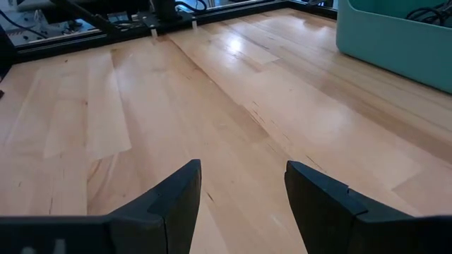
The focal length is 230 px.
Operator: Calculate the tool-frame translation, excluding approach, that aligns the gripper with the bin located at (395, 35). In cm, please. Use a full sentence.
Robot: The in-plane displacement from the gripper axis to the bin located at (395, 35) amounts to 21.9 cm to the right and 6.6 cm up.
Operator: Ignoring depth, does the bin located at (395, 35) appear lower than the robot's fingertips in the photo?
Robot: No.
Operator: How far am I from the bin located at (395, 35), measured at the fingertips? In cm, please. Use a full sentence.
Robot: The bin located at (395, 35) is located 32.7 cm from the end effector's fingertips.
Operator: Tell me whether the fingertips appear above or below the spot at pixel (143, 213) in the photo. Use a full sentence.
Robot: The fingertips appear above the spot at pixel (143, 213) in the photo.
